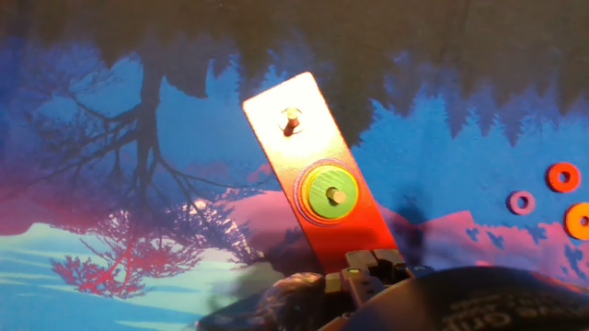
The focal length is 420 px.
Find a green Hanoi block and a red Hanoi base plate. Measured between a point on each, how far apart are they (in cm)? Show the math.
Green Hanoi block: at (332, 184), depth ~ 28.3 cm
Red Hanoi base plate: at (307, 147), depth ~ 31.9 cm
Gap across the image ~ 3.1 cm
Depth gap = 31.9 - 28.3 = 3.6 cm
Straight-line distance = sqrt(gap across the image**2 + depth gap**2) = sqrt(3.1**2 + 3.6**2) = 4.8 cm
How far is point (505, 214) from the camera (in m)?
0.332
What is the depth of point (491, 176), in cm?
33.1
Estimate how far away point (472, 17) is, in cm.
33.1
